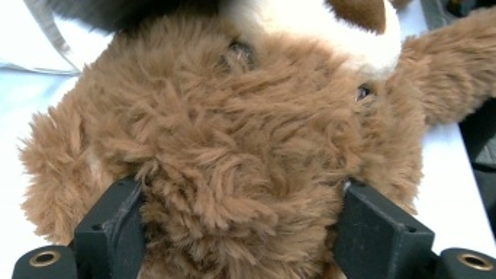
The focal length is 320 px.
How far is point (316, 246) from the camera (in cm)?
8.7
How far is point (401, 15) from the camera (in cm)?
25.8
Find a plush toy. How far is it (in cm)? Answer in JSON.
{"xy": [232, 105], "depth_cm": 8.2}
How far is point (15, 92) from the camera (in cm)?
24.6
